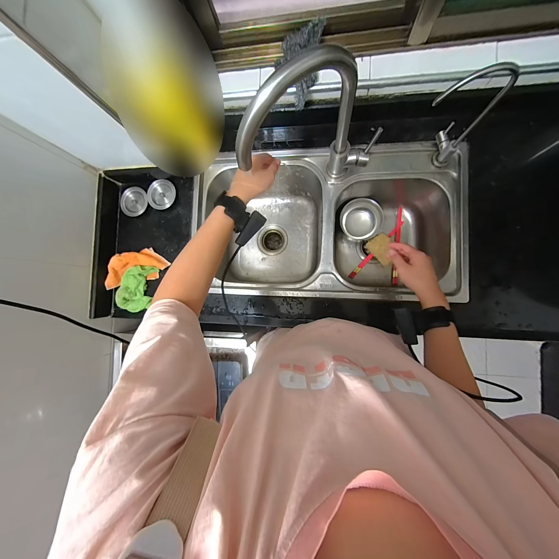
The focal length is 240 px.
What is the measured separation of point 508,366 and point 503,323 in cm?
104.7

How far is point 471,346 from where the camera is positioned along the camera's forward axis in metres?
1.283

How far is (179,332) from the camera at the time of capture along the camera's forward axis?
11.32 inches

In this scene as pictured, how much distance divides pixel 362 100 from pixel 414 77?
0.357 ft

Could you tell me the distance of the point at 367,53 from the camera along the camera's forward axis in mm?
524

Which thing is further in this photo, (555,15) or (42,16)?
(555,15)

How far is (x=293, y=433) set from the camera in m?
0.203

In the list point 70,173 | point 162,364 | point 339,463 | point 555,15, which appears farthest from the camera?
point 70,173

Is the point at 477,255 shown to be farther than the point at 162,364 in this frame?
Yes

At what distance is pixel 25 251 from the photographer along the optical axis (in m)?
0.576

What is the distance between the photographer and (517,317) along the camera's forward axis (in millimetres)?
550

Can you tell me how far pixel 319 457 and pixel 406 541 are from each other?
0.062m

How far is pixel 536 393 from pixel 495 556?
1600 millimetres

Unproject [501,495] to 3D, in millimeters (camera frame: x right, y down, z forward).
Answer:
(142, 138, 153)

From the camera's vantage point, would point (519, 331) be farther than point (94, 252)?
No

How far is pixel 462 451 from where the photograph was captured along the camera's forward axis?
18.1 cm

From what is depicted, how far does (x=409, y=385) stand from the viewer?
247 millimetres

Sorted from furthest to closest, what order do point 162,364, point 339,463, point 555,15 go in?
point 555,15
point 162,364
point 339,463

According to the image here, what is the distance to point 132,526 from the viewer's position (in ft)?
0.443

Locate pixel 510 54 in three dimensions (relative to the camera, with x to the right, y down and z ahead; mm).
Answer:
(480, -467, 498)

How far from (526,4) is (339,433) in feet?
2.545

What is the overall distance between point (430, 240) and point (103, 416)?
0.882 m

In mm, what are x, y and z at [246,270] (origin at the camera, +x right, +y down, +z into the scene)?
(-116, -34, 850)
